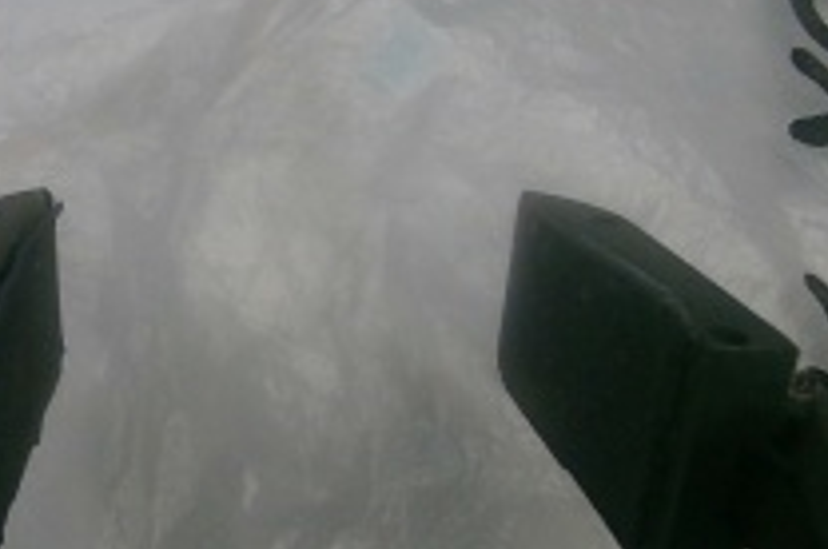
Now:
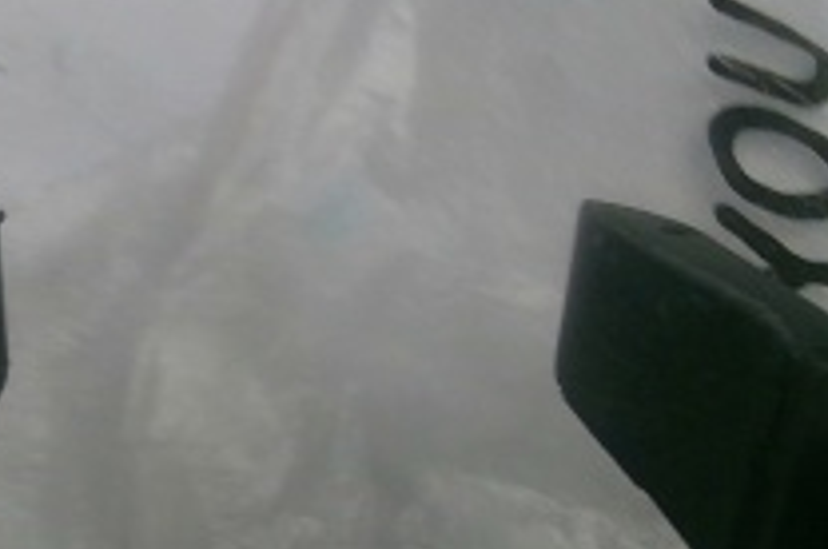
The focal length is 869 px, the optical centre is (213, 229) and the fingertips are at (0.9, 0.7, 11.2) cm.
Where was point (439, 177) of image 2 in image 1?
[489, 7]
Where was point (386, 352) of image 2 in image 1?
[431, 171]
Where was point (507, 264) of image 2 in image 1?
[553, 88]
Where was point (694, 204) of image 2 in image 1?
[768, 48]
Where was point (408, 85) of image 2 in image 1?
out of view
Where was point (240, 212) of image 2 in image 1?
[288, 41]
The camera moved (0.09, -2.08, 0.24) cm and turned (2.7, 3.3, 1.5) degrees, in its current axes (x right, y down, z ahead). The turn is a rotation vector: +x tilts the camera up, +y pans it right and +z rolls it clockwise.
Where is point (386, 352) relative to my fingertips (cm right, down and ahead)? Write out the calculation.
In image 1: (431, 171)
Lens distortion: small
Corrected for the turn = (431, 171) rotated by (-2.7, -3.3, -1.5) degrees = (377, 208)
Disparity in y = 208 − 352 = -144 px
Pixels from centre = 208 − 229 = -21 px
Depth = (focal length × move down − pixels from centre × move ahead) ÷ disparity = (869 × (-2.08) − (-21) × 0.24) ÷ (-144) = (-1807.52 − (-5.04)) ÷ (-144) = -1802.48 ÷ (-144) = 12.5 cm
Right of the camera = (x − centre x) × depth ÷ focal length = (386 − 213) × 12.5 ÷ 869 = 2.5 cm
Down from the camera = (y − centre y) × depth ÷ focal length = (352 − 229) × 12.5 ÷ 869 = 1.8 cm
Offset = (right, down, depth) − fingertips = (2.5, 1.8, 12.5) − (0.9, 0.7, 11.2) = (1.6, 1.1, 1.3) cm
Between the fingers? maybe
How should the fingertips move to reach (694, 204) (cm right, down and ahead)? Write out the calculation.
In image 1: (768, 48)
Lens distortion: small
Corrected for the turn = (768, 48) rotated by (-2.7, -3.3, -1.5) degrees = (691, 83)
Disparity in y = 83 − 204 = -121 px
Pixels from centre = 83 − 229 = -146 px
Depth = (focal length × move down − pixels from centre × move ahead) ÷ disparity = (869 × (-2.08) − (-146) × 0.24) ÷ (-121) = (-1807.52 − (-35.04)) ÷ (-121) = -1772.48 ÷ (-121) = 14.6 cm
Right of the camera = (x − centre x) × depth ÷ focal length = (694 − 213) × 14.6 ÷ 869 = 8.1 cm
Down from the camera = (y − centre y) × depth ÷ focal length = (204 − 229) × 14.6 ÷ 869 = -0.4 cm
Offset = (right, down, depth) − fingertips = (8.1, -0.4, 14.6) − (0.9, 0.7, 11.2) = (7.2, -1.1, 3.4) cm
Between the fingers? no
